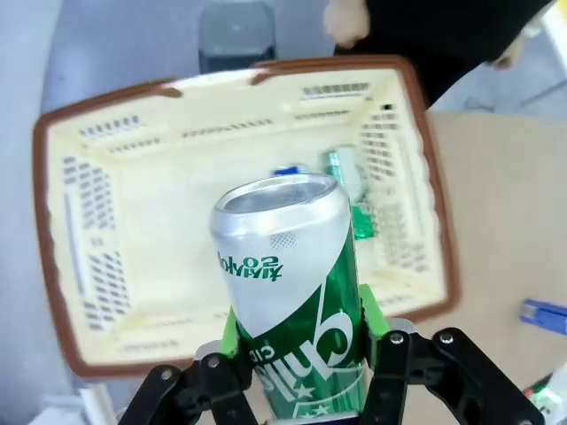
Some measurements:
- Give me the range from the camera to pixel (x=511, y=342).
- 51.1cm
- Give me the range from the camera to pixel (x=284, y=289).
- 10.1cm
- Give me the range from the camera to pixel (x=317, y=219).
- 9.7cm
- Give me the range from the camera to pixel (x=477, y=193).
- 50.9cm
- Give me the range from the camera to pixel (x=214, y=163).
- 45.3cm
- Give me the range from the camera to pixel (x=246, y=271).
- 10.2cm
